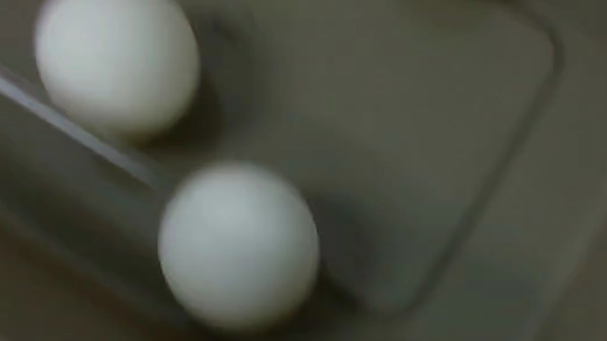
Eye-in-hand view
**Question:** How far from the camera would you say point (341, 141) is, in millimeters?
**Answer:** Depth: 302 millimeters.

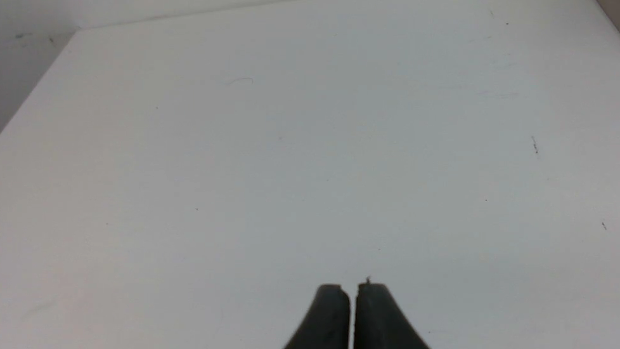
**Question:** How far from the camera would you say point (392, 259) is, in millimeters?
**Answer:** Depth: 293 millimeters.

